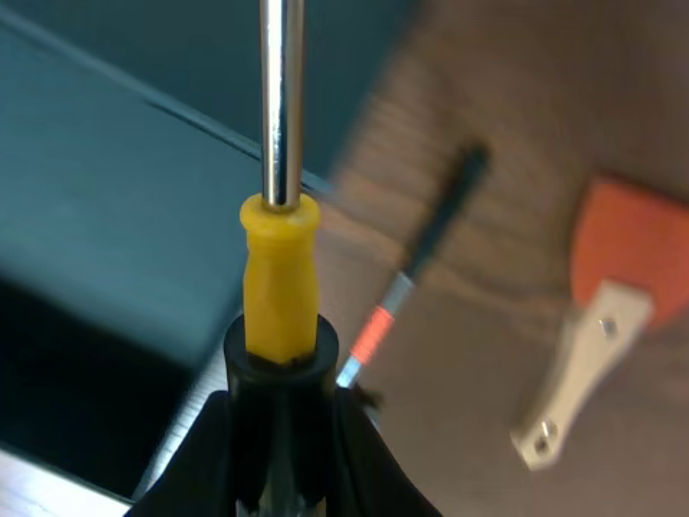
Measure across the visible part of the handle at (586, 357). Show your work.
Real span: about 12.7 cm
Endpoints: (521, 457), (632, 288)
Apparent span = sqrt((632 - 521)^2 + (457 - 288)^2) = 202 px
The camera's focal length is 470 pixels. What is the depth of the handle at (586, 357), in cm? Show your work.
Depth = focal length * real span / apparent span = 470 * 12.7 / 202 = 29.5 cm
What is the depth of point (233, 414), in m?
0.08
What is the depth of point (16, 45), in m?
0.25
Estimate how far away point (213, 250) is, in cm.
28.0
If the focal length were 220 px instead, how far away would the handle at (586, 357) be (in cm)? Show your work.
Depth = focal length * real span / apparent span = 220 * 12.7 / 202 = 13.8 cm
